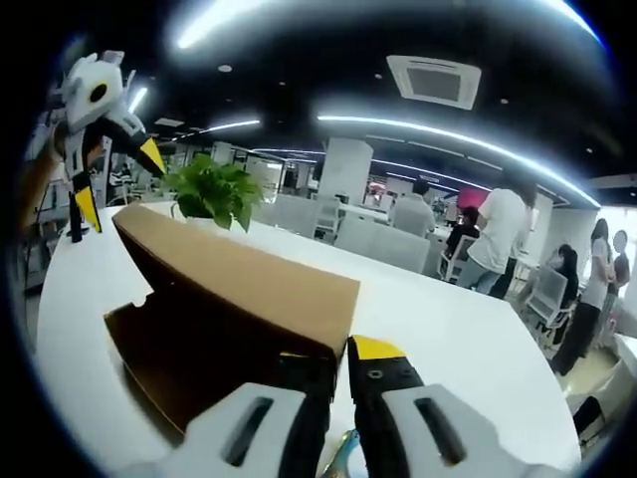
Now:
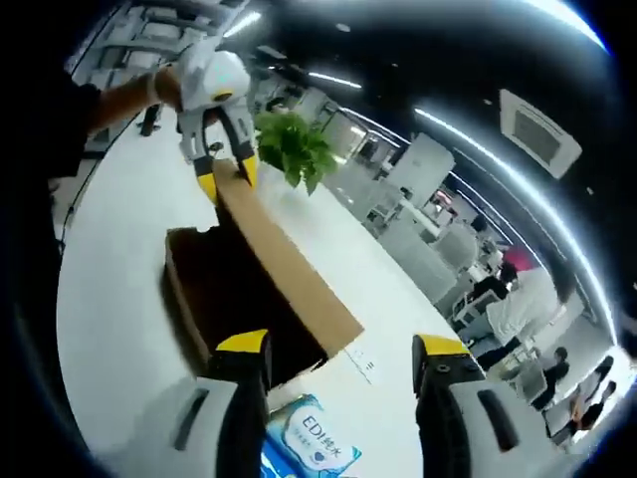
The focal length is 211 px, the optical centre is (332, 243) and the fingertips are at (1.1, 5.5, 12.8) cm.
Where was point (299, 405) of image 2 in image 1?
[348, 449]
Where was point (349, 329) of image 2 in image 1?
[343, 293]
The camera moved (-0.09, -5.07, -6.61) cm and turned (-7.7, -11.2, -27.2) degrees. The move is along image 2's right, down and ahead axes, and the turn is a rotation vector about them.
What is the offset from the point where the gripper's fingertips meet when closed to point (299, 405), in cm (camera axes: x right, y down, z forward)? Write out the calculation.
Match in image 1: (348, 449)
Lens distortion: too large to triangulate
Depth ≈ 23.3 cm
Right of the camera ≈ -4.8 cm
Down from the camera ≈ 23.3 cm
From the fingertips = (right, down, depth) − fingertips = (-4.8, 23.3, 23.3) − (1.1, 5.5, 12.8) = (-5.9, 17.8, 10.5) cm
Between the fingers? no
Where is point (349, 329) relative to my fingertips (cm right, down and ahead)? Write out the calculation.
Match in image 1: (343, 293)
Lens distortion: too large to triangulate
Depth ≈ 16.4 cm
Right of the camera ≈ 1.4 cm
Down from the camera ≈ 7.1 cm
From the fingertips = (right, down, depth) − fingertips = (1.4, 7.1, 16.4) − (1.1, 5.5, 12.8) = (0.3, 1.6, 3.6) cm
Between the fingers? no
